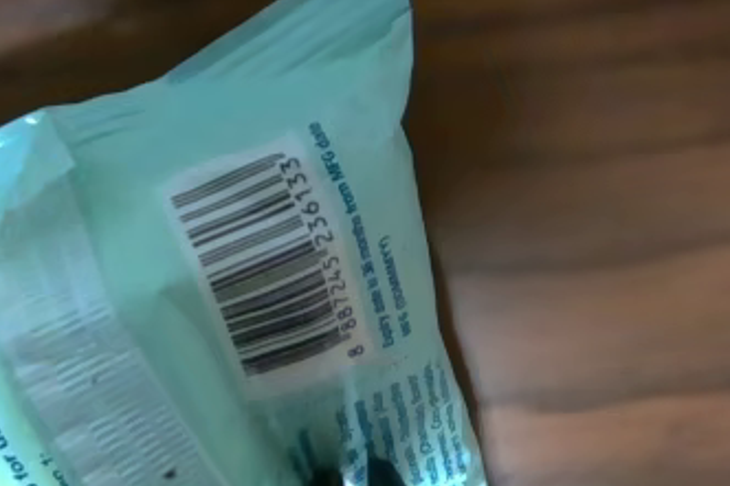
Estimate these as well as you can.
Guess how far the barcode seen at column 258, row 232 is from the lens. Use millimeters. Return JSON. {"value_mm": 86}
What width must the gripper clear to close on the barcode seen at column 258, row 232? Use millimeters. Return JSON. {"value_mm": 16}
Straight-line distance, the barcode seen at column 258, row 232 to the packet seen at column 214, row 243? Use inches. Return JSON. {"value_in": 0.2}
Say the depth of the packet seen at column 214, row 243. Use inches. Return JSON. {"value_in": 3.4}
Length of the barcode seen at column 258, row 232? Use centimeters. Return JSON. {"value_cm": 2.7}
